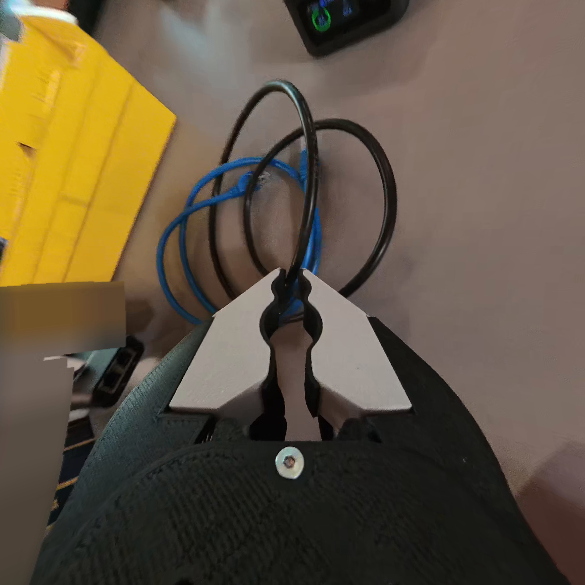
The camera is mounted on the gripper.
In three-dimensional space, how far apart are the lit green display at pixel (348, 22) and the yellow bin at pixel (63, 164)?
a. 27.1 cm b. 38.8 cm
a
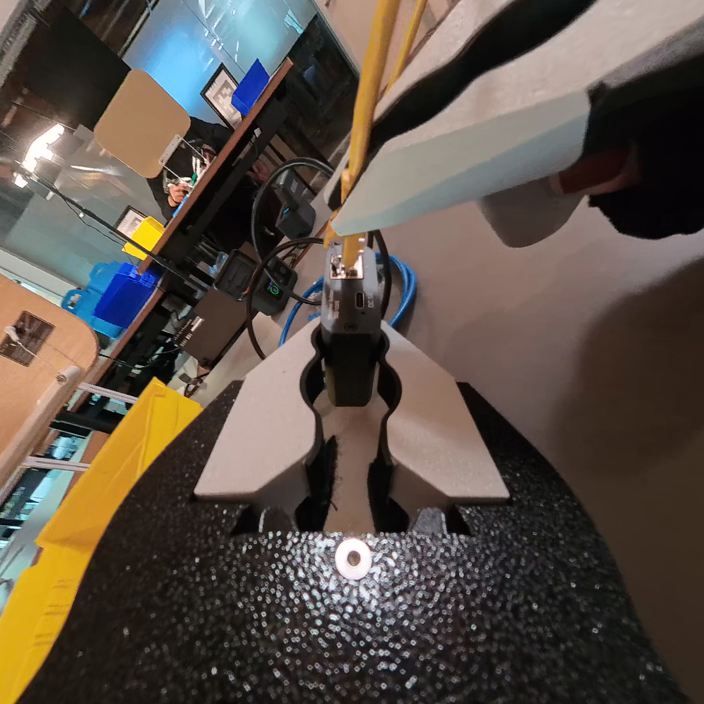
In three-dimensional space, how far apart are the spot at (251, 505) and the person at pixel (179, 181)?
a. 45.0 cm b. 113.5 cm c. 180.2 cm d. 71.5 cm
c
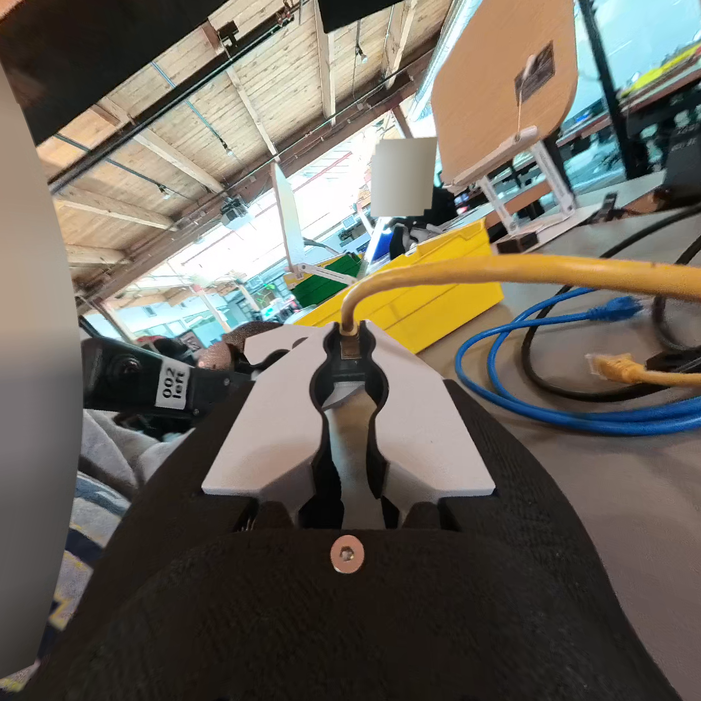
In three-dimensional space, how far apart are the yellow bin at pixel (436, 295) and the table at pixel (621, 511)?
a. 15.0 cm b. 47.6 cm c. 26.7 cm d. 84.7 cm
c
